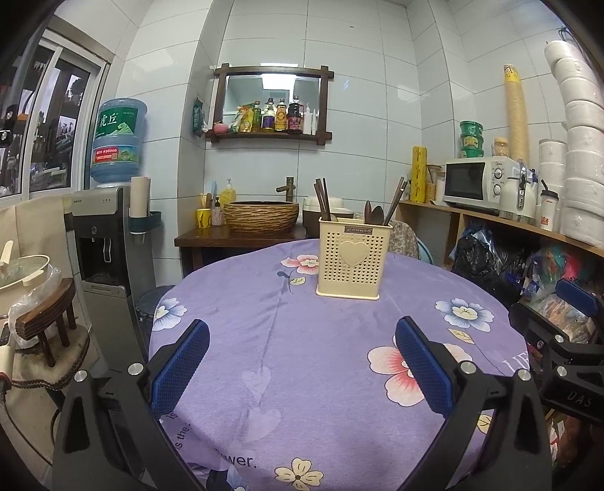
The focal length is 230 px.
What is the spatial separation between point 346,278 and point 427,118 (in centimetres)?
151.4

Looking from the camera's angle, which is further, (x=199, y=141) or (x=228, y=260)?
(x=199, y=141)

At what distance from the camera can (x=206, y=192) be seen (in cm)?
133.2

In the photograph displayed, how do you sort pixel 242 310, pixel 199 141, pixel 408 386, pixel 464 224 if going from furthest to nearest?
pixel 199 141, pixel 464 224, pixel 242 310, pixel 408 386

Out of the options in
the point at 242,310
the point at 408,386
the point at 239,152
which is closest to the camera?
the point at 408,386

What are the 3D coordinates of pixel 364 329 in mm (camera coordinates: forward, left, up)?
(353, -100, -122)

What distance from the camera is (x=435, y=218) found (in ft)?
4.273

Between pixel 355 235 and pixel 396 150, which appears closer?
pixel 355 235

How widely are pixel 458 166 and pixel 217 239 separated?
125.6cm

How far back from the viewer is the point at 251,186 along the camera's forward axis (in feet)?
4.474

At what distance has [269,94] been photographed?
121.5cm

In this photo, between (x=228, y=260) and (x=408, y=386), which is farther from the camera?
(x=228, y=260)

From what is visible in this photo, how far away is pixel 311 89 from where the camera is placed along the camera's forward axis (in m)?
1.230

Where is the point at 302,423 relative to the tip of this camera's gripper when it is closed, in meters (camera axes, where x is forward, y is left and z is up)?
(0.053, -0.001, -0.132)

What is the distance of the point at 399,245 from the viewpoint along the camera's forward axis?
1054 millimetres

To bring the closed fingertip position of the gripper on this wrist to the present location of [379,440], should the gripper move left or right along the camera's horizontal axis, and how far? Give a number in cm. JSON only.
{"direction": "right", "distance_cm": 7.4}

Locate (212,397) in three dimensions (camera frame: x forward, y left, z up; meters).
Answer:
(0.202, 0.097, -0.155)

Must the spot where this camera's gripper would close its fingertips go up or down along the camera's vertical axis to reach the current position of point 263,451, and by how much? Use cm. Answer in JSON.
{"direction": "down", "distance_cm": 14.0}

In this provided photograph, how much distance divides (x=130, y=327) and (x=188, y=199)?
0.705 m

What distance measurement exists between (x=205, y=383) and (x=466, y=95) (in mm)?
1832

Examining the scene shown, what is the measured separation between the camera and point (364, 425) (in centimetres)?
17.9

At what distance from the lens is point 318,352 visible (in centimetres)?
29.6

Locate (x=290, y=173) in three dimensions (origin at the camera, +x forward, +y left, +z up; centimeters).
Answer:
(136.9, 7.4, 49.6)

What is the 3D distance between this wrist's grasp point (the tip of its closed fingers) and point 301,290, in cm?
35.9

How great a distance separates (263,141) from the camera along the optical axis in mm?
1296

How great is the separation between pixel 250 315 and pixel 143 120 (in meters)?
1.050

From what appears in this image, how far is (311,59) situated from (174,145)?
1076 mm
